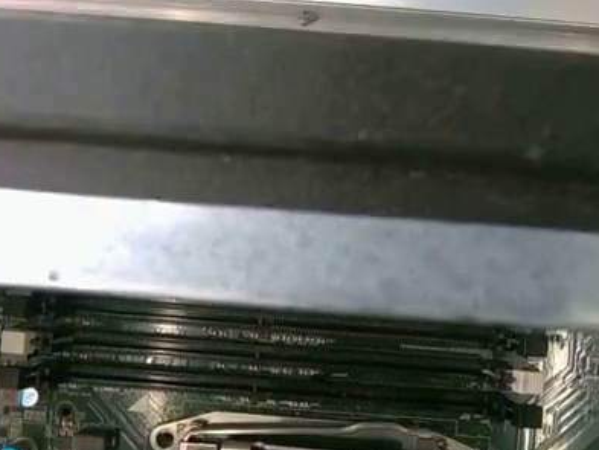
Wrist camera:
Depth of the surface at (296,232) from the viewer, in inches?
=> 1.6
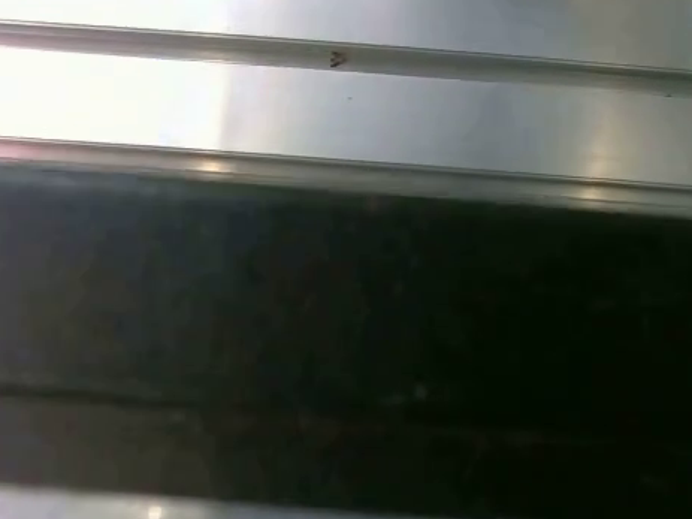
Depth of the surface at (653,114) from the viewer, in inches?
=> 7.7
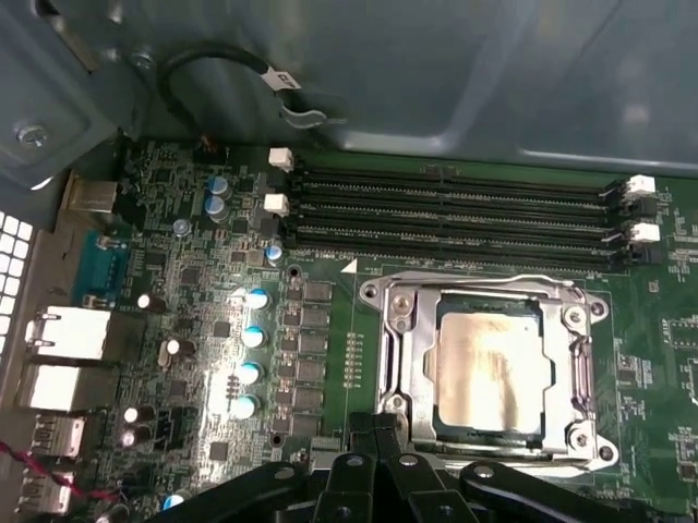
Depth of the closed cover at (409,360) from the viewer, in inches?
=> 6.6
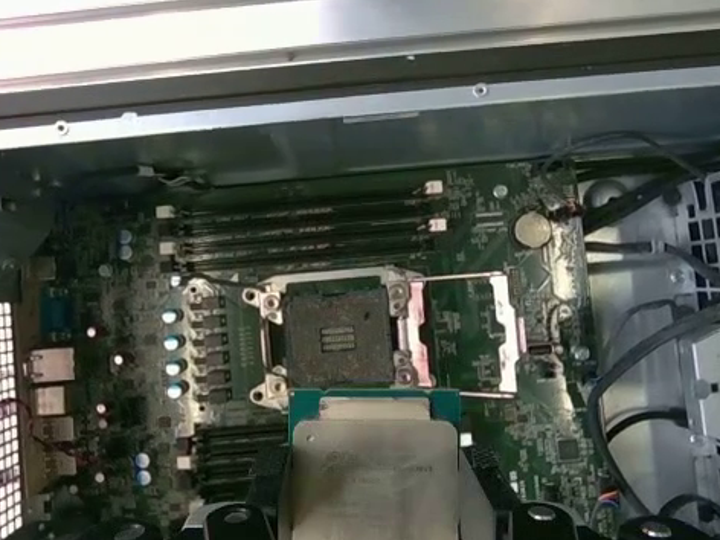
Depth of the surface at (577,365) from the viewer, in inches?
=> 13.4
